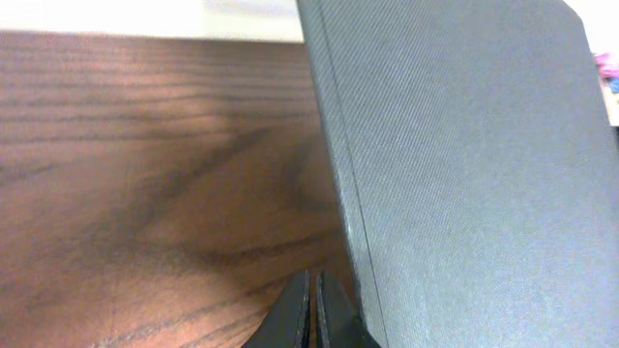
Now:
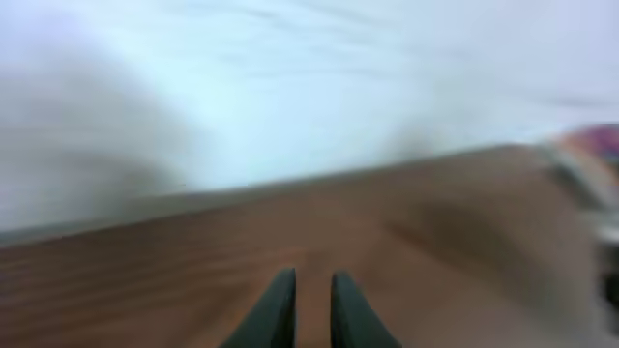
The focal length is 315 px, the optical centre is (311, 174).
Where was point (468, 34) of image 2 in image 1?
out of view
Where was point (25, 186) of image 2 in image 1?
out of view
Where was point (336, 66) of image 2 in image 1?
out of view
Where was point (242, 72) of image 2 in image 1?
out of view
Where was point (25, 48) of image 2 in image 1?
out of view
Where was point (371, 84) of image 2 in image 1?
out of view
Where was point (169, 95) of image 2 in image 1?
out of view
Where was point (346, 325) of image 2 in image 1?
on the gripper
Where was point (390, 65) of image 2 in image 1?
out of view
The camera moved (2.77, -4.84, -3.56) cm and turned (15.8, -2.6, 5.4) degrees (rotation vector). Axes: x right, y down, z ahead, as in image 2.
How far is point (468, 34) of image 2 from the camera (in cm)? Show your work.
Match in image 1: out of view, so can't triangulate
Depth ≈ 30.3 cm
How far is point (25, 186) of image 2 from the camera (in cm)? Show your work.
Match in image 1: out of view, so can't triangulate
Depth ≈ 18.0 cm
